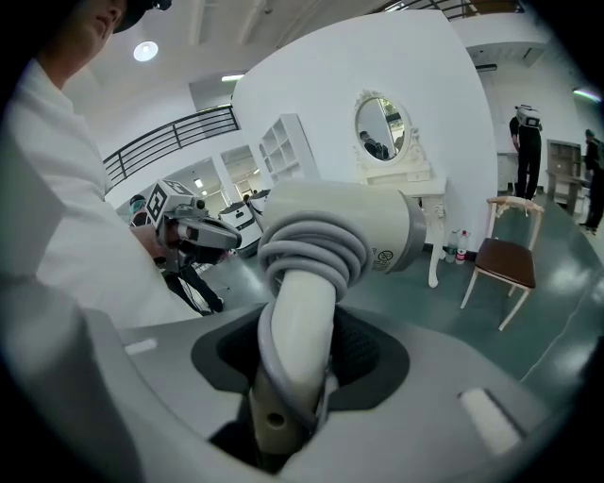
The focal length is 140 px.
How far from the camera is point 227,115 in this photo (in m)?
2.843

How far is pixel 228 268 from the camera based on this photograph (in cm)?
279.2

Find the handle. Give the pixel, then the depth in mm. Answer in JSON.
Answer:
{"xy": [297, 340], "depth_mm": 64}

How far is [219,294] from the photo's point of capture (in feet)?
6.746

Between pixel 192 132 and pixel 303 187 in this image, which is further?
pixel 192 132

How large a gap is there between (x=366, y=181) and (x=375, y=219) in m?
1.433

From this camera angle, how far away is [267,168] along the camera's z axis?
104.18 inches

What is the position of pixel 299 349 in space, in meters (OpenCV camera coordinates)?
(-0.001, 0.058, 0.063)

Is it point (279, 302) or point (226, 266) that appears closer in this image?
point (279, 302)

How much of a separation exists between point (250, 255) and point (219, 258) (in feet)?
9.166

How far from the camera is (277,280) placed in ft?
0.306

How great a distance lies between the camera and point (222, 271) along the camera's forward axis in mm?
2790

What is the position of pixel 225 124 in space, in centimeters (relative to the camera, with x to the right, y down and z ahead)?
(-201.7, -300.7, 287.4)

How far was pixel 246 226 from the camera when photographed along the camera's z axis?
9.075 ft

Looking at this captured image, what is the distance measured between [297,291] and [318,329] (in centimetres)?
2.4

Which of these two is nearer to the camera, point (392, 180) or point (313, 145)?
point (392, 180)

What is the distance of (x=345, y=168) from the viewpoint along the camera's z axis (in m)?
1.538

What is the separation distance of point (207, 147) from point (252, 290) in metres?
3.420
